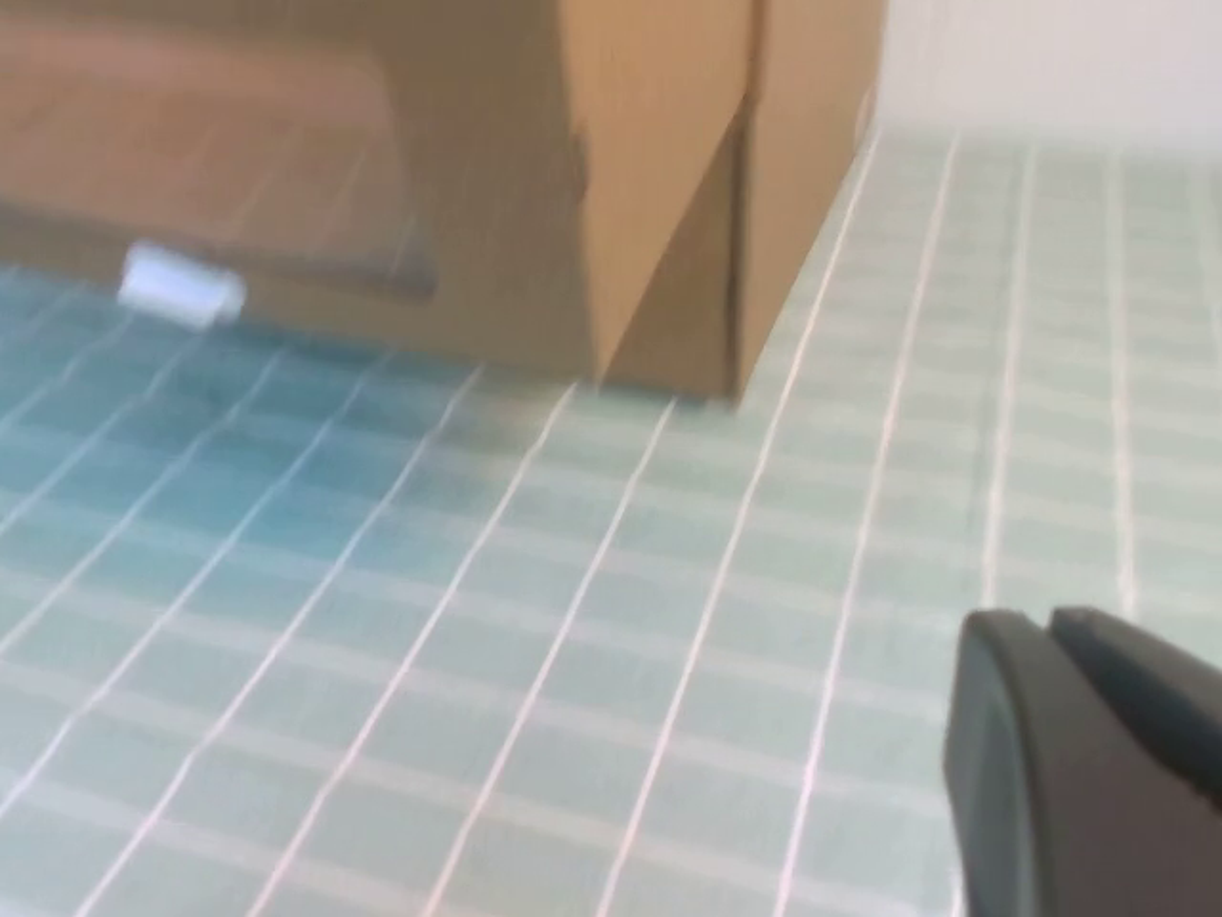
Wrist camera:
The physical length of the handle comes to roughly 0.04m.
